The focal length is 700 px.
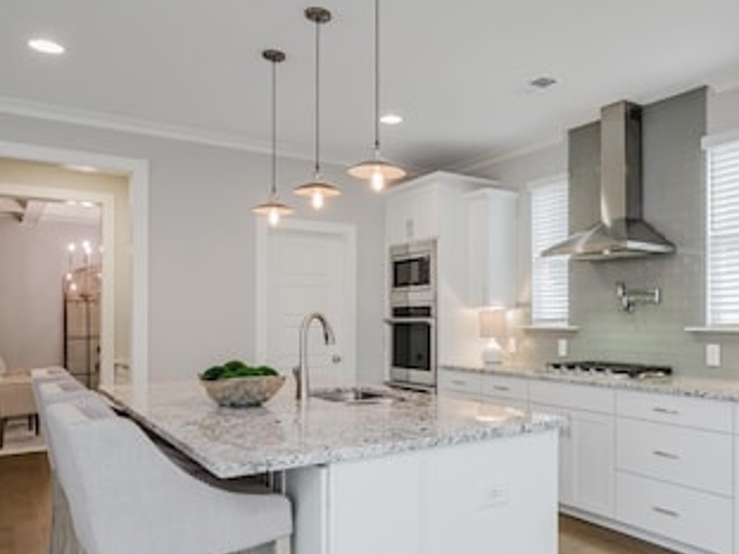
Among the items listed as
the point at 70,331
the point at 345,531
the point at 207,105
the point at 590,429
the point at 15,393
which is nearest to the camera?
the point at 345,531

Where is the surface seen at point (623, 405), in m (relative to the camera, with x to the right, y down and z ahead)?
(1.41, 0.71, 3.61)

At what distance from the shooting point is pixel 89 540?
2.02 metres

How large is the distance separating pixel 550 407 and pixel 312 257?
2610mm

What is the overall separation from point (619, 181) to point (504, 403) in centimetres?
161

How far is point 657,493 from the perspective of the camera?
3.37 m

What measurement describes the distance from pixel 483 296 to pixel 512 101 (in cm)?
153

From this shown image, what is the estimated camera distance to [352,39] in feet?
12.1

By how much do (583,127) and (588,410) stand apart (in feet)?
6.76

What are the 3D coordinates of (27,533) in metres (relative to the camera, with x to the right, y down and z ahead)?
(-1.99, 1.57, 4.52)

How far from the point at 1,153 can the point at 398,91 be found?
2569mm

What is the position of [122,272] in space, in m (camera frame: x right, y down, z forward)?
(-2.11, 0.01, 6.85)

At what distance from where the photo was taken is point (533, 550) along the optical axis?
2236 millimetres

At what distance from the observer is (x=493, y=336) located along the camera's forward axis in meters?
5.58

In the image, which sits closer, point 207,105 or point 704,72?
point 704,72

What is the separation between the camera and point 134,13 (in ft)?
11.8

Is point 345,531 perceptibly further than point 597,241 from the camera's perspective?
No

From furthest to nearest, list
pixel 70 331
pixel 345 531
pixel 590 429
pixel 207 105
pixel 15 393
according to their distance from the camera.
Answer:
pixel 70 331 > pixel 15 393 > pixel 207 105 > pixel 590 429 > pixel 345 531

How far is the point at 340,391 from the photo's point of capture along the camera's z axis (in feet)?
11.2

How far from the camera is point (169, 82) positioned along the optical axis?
4511 millimetres

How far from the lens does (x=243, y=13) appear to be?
349 centimetres

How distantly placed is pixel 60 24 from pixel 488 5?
202cm

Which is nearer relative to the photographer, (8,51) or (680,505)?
(680,505)
